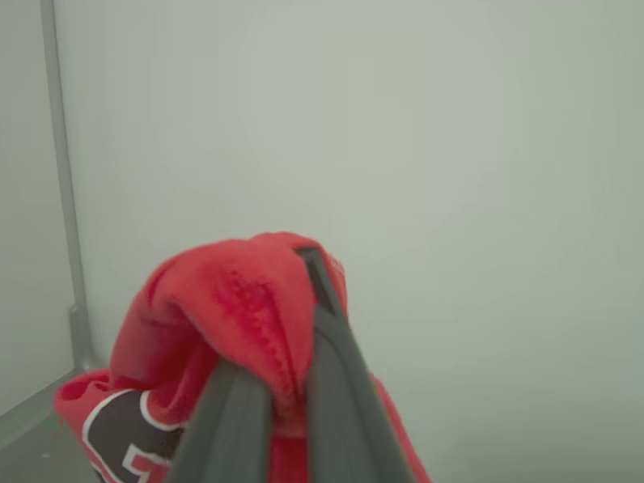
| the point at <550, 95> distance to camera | 53.9 centimeters |
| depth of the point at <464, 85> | 56.6 centimeters |
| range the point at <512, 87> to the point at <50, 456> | 108.7 centimeters |
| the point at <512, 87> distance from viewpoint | 54.9 centimeters |
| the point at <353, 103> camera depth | 61.9 centimeters |
